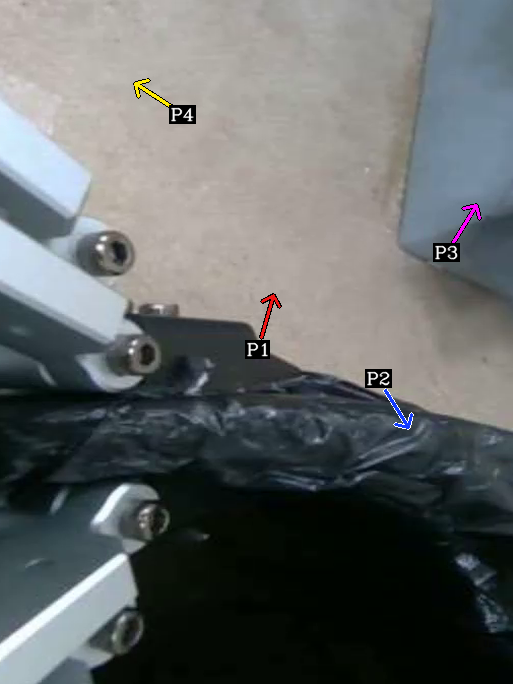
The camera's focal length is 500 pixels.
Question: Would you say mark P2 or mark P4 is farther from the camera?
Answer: Mark P4, it's more distant.

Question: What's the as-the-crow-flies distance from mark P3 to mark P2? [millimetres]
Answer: Around 551 mm, point to point.

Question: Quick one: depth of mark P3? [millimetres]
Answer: Estimated at 608 mm.

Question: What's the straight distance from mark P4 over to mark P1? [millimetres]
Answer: About 258 mm apart.

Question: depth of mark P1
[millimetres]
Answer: Around 589 mm.

